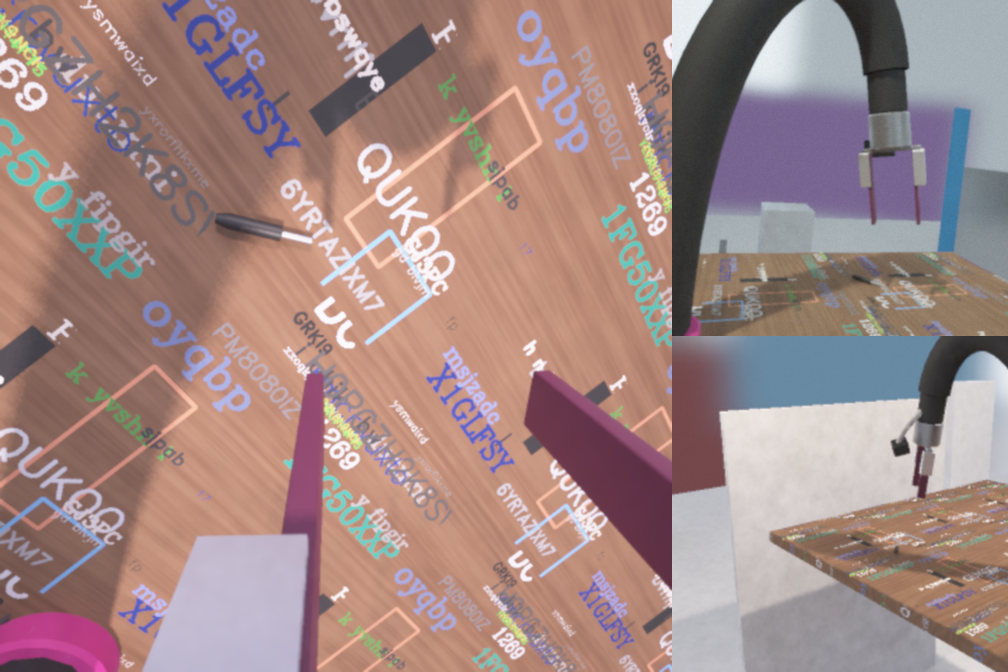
Depth to the plug near (257, 228), please. Report lengths in cm.
About 19.9cm.
Estimate depth: pixel (556, 598). Report lengths in cm.
32.4cm from the camera.
Give me the depth of pixel (441, 636). Report lengths in cm.
Roughly 31.0cm.
Give me the depth of pixel (501, 82). Report lengths in cm.
21.0cm.
